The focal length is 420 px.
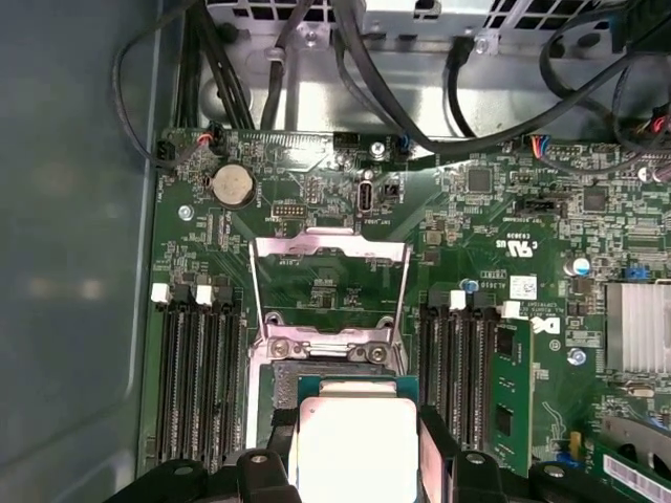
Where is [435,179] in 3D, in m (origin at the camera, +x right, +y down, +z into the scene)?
(0.051, -0.038, 0.208)

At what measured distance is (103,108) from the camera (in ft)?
0.534

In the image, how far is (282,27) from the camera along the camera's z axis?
0.740ft

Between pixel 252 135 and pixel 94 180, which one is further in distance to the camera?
pixel 252 135

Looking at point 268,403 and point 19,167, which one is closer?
point 19,167

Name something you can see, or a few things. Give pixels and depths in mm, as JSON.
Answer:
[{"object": "cpu cover", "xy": [331, 247], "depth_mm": 205}]

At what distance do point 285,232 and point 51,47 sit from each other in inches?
4.51

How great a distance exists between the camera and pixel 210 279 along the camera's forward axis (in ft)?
0.672

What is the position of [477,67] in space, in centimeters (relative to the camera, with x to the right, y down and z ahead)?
(7.9, -10.3, 22.7)

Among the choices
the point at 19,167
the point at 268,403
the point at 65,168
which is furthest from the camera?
the point at 268,403

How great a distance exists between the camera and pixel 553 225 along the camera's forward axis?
0.206 metres

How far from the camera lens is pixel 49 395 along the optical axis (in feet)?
0.456

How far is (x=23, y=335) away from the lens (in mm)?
125

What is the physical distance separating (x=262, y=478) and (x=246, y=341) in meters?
0.111

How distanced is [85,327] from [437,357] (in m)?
0.151

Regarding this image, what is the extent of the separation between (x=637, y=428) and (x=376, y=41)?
0.219 m

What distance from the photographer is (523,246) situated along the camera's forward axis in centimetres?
20.5

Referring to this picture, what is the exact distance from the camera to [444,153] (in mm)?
197
